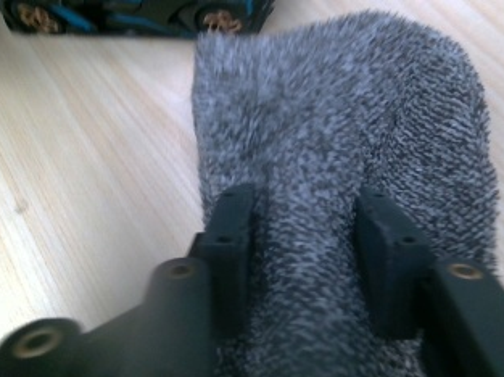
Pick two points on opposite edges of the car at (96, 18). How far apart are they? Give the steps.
Physical span ≈ 12.5 cm
Edges: (4, 18), (266, 18)
Apparent span = 266 - 4 = 262 px
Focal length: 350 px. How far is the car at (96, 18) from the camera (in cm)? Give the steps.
Depth = focal length * physical span / apparent span = 350 * 12.5 / 262 = 16.7 cm
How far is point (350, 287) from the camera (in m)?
0.077
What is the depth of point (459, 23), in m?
0.161
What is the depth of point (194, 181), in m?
0.147
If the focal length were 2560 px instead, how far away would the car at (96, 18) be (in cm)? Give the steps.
Depth = focal length * physical span / apparent span = 2560 * 12.5 / 262 = 122.1 cm
